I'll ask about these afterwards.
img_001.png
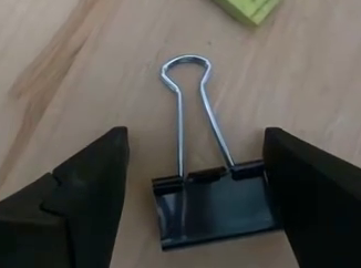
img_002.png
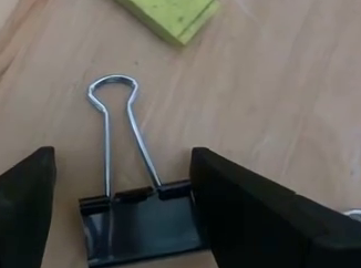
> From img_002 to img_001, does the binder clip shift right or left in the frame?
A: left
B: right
B
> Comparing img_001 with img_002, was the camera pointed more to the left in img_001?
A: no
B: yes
B
